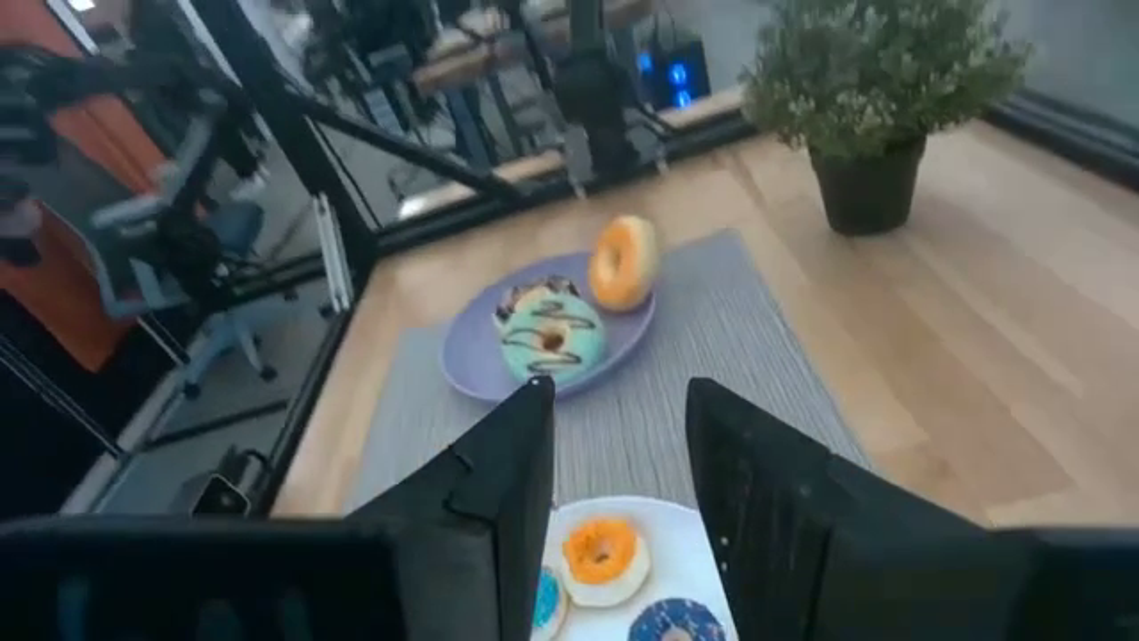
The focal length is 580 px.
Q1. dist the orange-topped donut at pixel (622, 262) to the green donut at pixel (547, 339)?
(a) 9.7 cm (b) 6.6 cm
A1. (a) 9.7 cm

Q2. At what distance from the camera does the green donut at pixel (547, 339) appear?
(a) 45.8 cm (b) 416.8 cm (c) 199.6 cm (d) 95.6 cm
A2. (a) 45.8 cm

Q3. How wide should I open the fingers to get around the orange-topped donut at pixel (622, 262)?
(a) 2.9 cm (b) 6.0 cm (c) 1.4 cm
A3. (b) 6.0 cm

